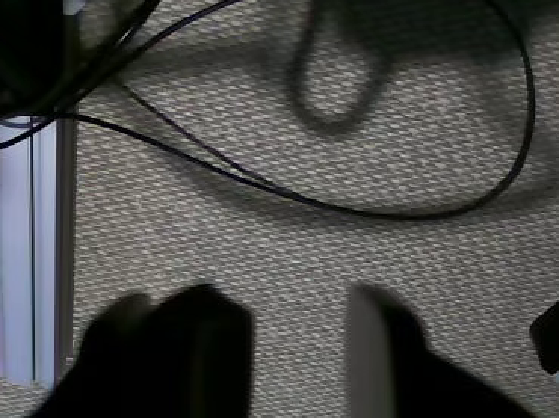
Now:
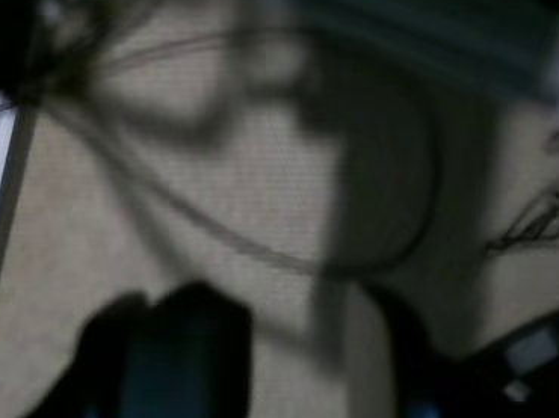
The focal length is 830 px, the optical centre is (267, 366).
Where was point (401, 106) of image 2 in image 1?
[484, 23]
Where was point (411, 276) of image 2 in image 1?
[514, 205]
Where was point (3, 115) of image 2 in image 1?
[44, 129]
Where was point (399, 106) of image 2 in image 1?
[482, 24]
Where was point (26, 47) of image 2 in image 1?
[50, 45]
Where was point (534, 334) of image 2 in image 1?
out of view
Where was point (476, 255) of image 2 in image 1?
out of view
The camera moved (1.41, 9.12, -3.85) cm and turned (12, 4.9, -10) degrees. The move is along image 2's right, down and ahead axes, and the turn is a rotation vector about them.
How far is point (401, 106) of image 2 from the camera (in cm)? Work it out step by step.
Match in image 1: (484, 23)
Lens distortion: small
With the camera's turn undone = (484, 23) rotated by (-12, -4.9, 10) degrees = (437, 250)
Parallax in y = 250 - 106 = 144 px
Pixels from centre = 250 - 366 = -116 px
Depth = (focal length * move down - pixels from centre * move ahead) / parallax = (830 * 9.12 - (-116) * (-3.85)) / 144 = (7569.6 - 446.6) / 144 = 7123 / 144 = 49.5 cm
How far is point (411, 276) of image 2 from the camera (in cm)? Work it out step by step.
Match in image 1: (514, 205)
Lens distortion: small
With the camera's turn undone = (514, 205) rotated by (-12, -4.9, 10) degrees = (444, 419)
Parallax in y = 419 - 276 = 143 px
Pixels from centre = 419 - 366 = 53 px
Depth = (focal length * move down - pixels from centre * move ahead) / parallax = (830 * 9.12 - 53 * (-3.85)) / 143 = (7569.6 - (-204.05)) / 143 = 7773.65 / 143 = 54.4 cm
